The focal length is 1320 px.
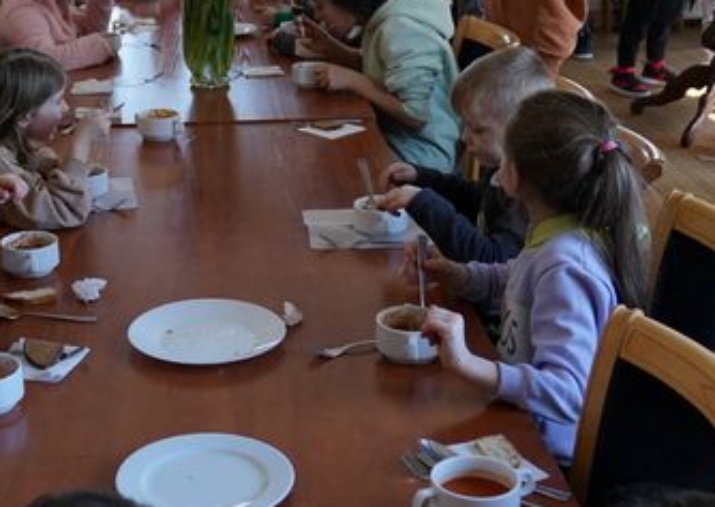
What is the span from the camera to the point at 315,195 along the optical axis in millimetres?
2561

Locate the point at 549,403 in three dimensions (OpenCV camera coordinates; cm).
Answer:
(25, 20, 177)

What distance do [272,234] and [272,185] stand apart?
311 millimetres

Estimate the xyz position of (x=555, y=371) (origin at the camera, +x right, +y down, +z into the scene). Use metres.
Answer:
(0.26, 0.16, 1.82)

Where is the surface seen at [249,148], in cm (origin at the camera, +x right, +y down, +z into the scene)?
(-24, -23, 291)

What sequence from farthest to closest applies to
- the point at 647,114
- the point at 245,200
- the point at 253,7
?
the point at 647,114 > the point at 253,7 > the point at 245,200

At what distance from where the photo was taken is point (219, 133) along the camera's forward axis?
10.0 feet

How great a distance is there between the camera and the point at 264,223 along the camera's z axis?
7.88 feet

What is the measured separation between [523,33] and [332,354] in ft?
8.17

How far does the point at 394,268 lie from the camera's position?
2.18 m

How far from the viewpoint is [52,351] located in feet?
5.85

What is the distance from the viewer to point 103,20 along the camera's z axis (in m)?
4.48

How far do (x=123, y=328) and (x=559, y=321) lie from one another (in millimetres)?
628

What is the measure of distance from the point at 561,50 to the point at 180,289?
230 cm

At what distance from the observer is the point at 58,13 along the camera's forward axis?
13.0ft

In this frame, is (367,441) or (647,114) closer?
(367,441)

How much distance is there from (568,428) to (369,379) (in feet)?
0.92

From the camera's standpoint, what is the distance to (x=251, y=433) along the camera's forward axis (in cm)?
162

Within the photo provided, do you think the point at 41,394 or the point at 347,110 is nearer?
the point at 41,394

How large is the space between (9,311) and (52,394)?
318 millimetres

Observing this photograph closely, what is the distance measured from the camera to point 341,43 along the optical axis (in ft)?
12.5

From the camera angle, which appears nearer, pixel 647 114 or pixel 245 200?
pixel 245 200

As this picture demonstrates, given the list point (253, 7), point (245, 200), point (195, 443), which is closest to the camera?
point (195, 443)
